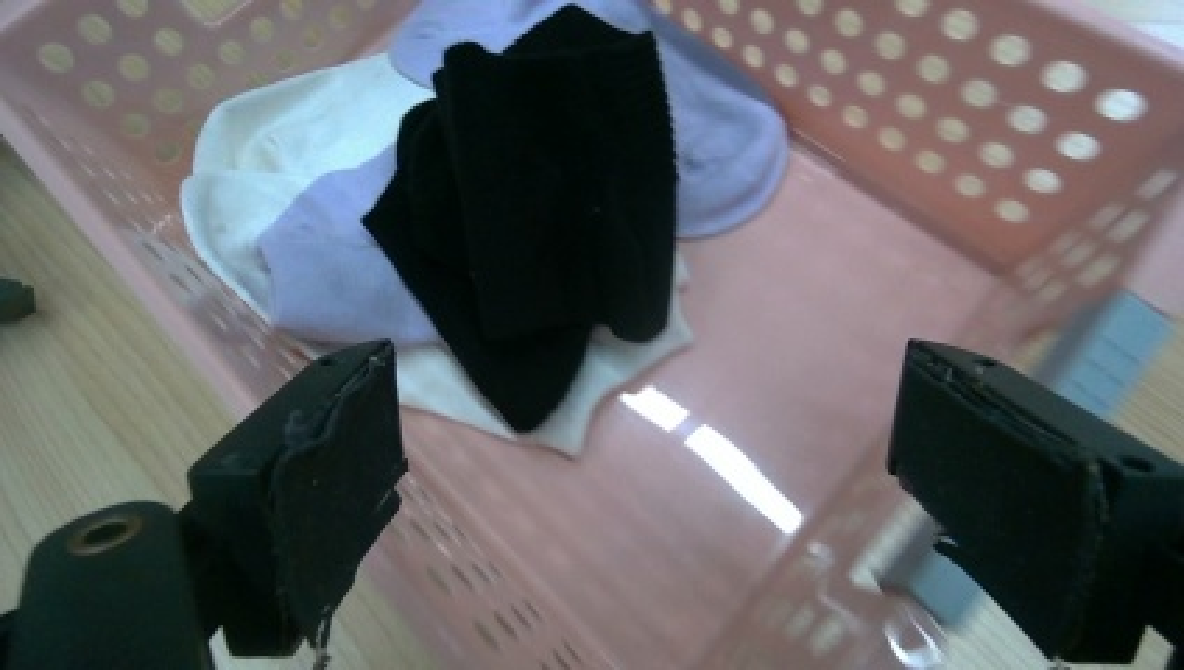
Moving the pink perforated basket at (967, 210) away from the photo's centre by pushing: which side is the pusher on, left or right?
left

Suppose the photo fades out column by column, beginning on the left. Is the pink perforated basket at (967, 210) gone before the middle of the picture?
no

